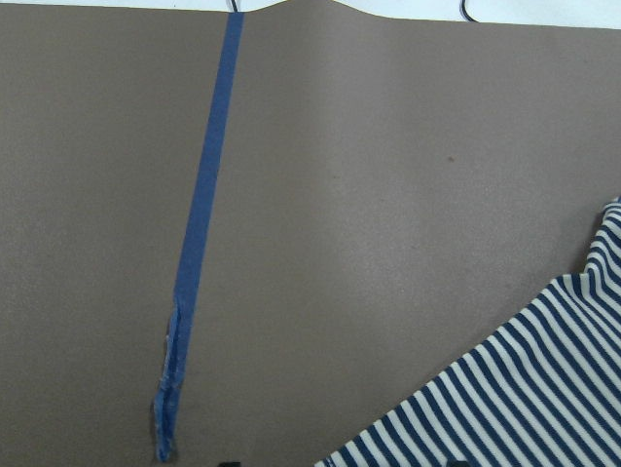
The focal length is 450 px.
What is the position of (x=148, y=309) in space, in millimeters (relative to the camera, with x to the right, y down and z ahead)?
(-66, 31, 184)

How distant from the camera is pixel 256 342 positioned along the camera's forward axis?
0.584 ft

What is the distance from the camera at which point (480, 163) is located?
230 mm

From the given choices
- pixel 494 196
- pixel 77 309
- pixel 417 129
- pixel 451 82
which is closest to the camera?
pixel 77 309

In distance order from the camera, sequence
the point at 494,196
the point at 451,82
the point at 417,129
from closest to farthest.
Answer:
1. the point at 494,196
2. the point at 417,129
3. the point at 451,82

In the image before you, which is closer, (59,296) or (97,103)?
(59,296)

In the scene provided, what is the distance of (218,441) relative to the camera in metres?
0.159

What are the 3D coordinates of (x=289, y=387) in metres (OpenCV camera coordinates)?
(-0.008, 0.058, 0.169)

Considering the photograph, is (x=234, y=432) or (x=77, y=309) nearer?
(x=234, y=432)

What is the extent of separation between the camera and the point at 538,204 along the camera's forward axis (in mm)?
218

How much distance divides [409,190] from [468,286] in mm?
54

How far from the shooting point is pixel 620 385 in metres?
0.172

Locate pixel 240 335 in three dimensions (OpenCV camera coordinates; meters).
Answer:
(-0.028, 0.041, 0.179)

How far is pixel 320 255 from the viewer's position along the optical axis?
199mm

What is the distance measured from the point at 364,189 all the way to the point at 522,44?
15.6 centimetres

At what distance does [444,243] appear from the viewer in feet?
0.672

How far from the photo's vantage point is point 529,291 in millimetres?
194

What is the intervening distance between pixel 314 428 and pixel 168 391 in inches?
2.18

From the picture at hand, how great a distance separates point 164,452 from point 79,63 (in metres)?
0.221

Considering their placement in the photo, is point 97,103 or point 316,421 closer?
point 316,421

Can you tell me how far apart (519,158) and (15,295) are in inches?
9.55

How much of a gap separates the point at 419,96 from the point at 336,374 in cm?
16.3

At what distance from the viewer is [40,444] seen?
6.19 inches
